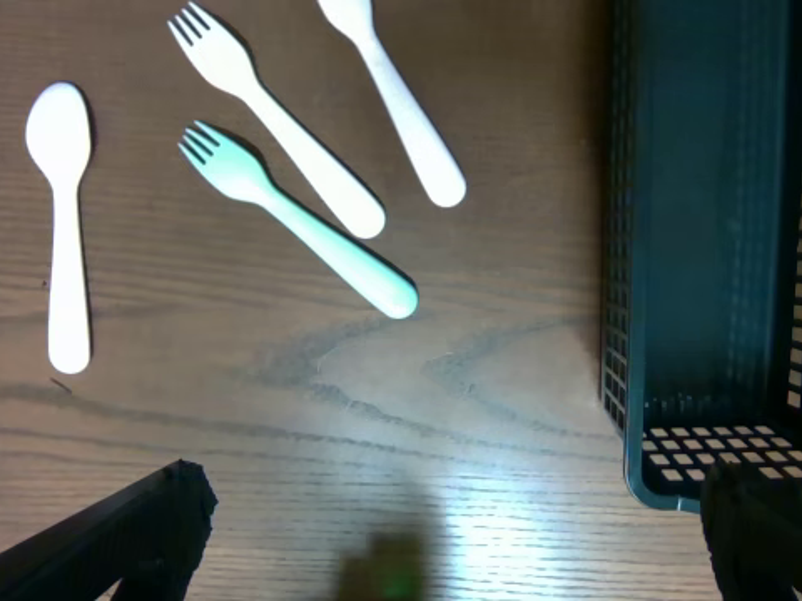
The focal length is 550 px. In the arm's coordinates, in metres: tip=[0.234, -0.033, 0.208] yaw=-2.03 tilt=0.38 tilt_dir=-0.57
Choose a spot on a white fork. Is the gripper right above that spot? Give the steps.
White fork: at (218, 55)
Spot straight below the gripper: (432, 328)
Gap right in the image ≈ -0.116 m
Gap up in the image ≈ 0.149 m
Image right, in the arm's axes = (cos(yaw), sin(yaw)) = (cos(-2.03), sin(-2.03)) = (-0.443, -0.896)
Image up, in the arm's axes = (-sin(yaw), cos(yaw)) = (0.896, -0.443)
Move = gap right * image right + gap up * image up = -0.116 * (-0.443, -0.896) + 0.149 * (0.896, -0.443) = (0.185, 0.038) m
Target = tip + move = (0.234, -0.033) + (0.185, 0.038) = (0.419, 0.005) m
Length of the move = sqrt(0.185^2 + 0.038^2) = 0.189 m
Lined up (within 0.02 m)? 0.189 >= 0.02, so no
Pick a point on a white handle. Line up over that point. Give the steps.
White handle: at (340, 189)
Spot straight below the gripper: (432, 328)
Gap right in the image ≈ -0.052 m
Gap up in the image ≈ 0.078 m
Image right, in the arm's axes = (cos(yaw), sin(yaw)) = (cos(-2.03), sin(-2.03)) = (-0.443, -0.896)
Image up, in the arm's axes = (-sin(yaw), cos(yaw)) = (0.896, -0.443)
Move = gap right * image right + gap up * image up = -0.052 * (-0.443, -0.896) + 0.078 * (0.896, -0.443) = (0.093, 0.012) m
Target = tip + move = (0.234, -0.033) + (0.093, 0.012) = (0.327, -0.021) m
Length of the move = sqrt(0.093^2 + 0.012^2) = 0.094 m
Lined up to begin with (within 0.02 m)? 0.094 >= 0.02, so no
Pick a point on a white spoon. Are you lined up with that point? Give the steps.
White spoon: at (57, 122)
Spot straight below the gripper: (432, 328)
Gap right in the image ≈ -0.205 m
Gap up in the image ≈ 0.113 m
Image right, in the arm's axes = (cos(yaw), sin(yaw)) = (cos(-2.03), sin(-2.03)) = (-0.443, -0.896)
Image up, in the arm's axes = (-sin(yaw), cos(yaw)) = (0.896, -0.443)
Move = gap right * image right + gap up * image up = -0.205 * (-0.443, -0.896) + 0.113 * (0.896, -0.443) = (0.192, 0.134) m
Target = tip + move = (0.234, -0.033) + (0.192, 0.134) = (0.426, 0.101) m
Length of the move = sqrt(0.192^2 + 0.134^2) = 0.234 m
Lined up (within 0.02 m)? 0.234 >= 0.02, so no
